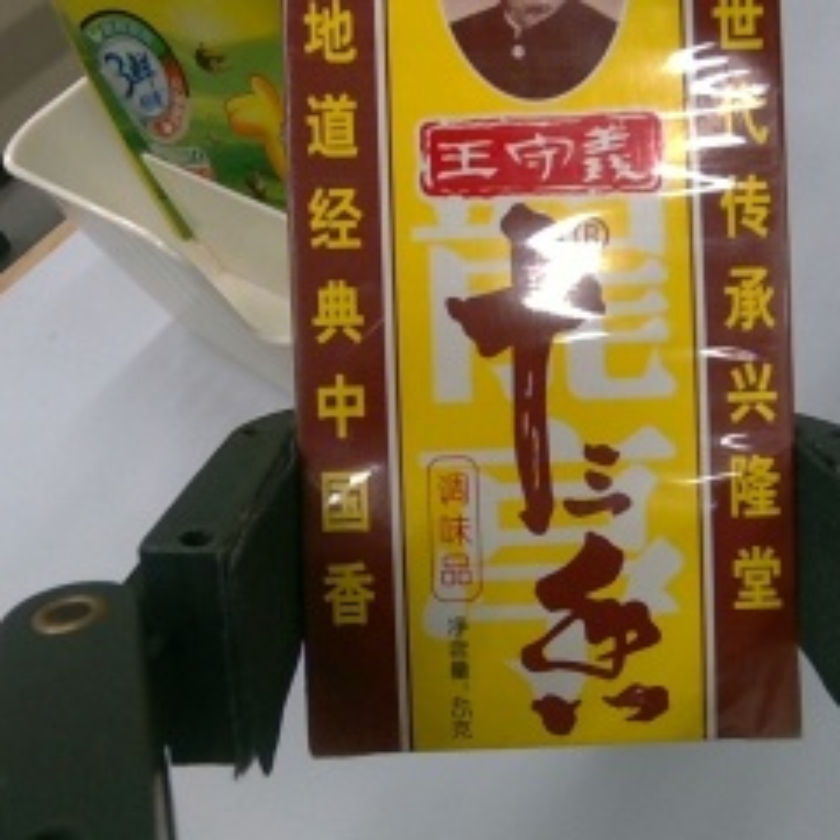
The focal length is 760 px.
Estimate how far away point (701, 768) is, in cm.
17.3
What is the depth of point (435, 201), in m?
0.08
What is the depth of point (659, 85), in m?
0.08
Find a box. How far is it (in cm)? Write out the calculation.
Location: (537, 190)
Edges: (298, 379), (788, 361)
Apparent span = sqrt((788 - 298)^2 + (379 - 361)^2) = 490 px
True span ≈ 5.2 cm
Depth = focal length * true span / apparent span = 760 * 5.2 / 490 = 8.1 cm
